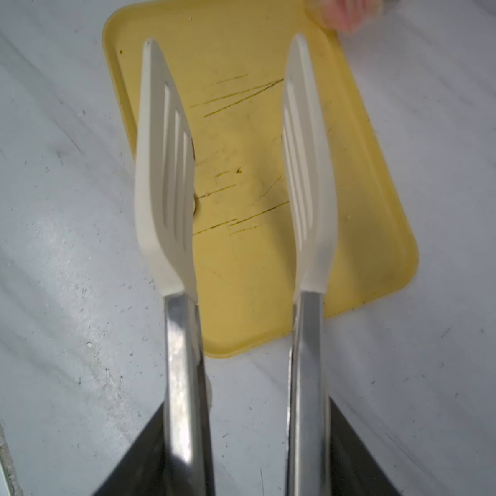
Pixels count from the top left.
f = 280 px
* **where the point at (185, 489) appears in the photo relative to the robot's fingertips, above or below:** below
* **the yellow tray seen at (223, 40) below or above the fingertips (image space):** above
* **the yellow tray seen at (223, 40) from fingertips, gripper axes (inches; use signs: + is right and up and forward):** [-1.0, 5.4, 10.6]
